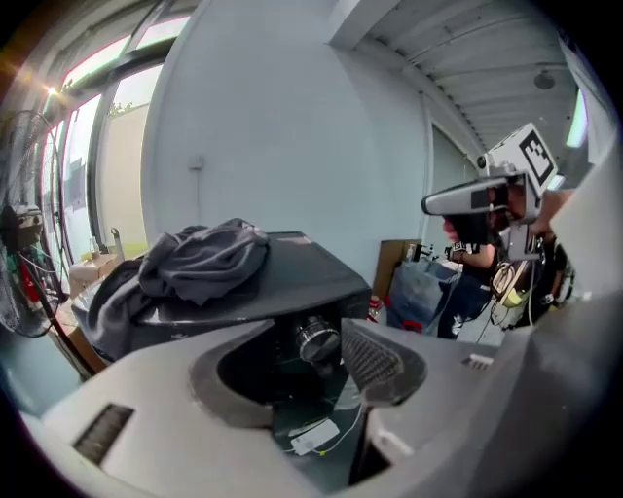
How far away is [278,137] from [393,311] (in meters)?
1.68

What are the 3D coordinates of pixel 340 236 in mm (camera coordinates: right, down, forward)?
(214, -89, 1048)

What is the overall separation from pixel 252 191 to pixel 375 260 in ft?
3.61

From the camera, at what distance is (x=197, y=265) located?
0.17 metres

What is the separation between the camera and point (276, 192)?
2.692ft

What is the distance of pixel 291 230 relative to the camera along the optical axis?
91.9 centimetres

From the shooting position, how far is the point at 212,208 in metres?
0.73

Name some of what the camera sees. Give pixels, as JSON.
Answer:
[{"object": "dial", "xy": [318, 337]}]

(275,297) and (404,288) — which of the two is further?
(404,288)

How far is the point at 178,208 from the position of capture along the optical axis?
658 millimetres

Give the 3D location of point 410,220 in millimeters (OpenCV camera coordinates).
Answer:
(969, -281, 1258)

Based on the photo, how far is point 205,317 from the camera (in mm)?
149

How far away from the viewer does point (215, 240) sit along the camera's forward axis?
0.24 m

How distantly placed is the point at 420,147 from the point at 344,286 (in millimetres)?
1692

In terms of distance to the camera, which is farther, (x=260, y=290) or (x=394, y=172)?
(x=394, y=172)

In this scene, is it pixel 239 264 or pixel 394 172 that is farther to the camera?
pixel 394 172

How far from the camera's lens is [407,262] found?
1.22 m

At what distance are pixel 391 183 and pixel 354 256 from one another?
68.5cm
